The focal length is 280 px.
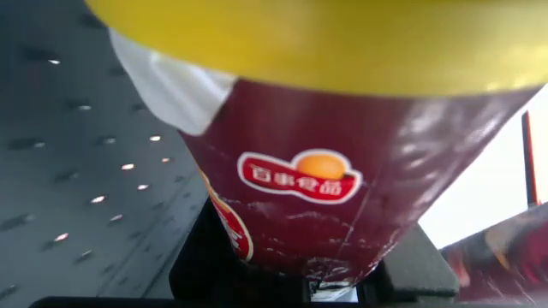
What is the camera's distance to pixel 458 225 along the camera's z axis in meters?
0.28

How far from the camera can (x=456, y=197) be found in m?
0.29

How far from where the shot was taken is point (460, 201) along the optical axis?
11.47 inches

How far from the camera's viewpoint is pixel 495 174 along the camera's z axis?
12.45 inches

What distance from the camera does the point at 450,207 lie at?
0.29 meters
